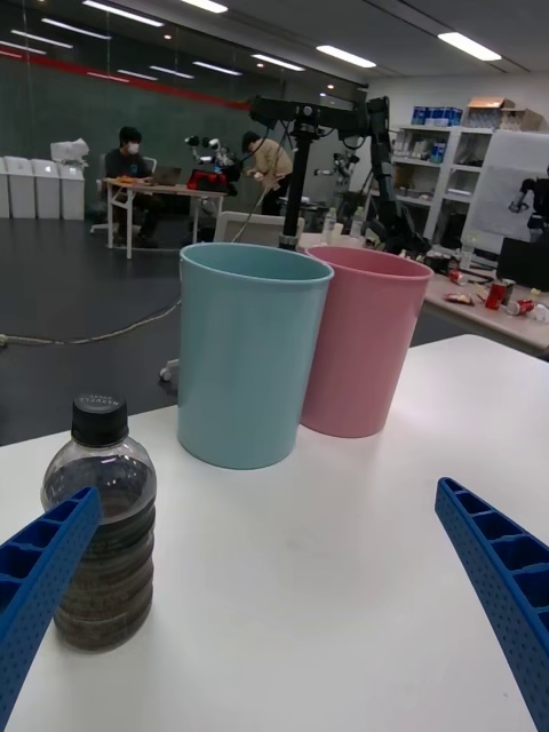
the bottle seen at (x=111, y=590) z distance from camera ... 11.1 inches
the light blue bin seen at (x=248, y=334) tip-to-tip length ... 10.4 inches
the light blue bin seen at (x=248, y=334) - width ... 5.6 inches
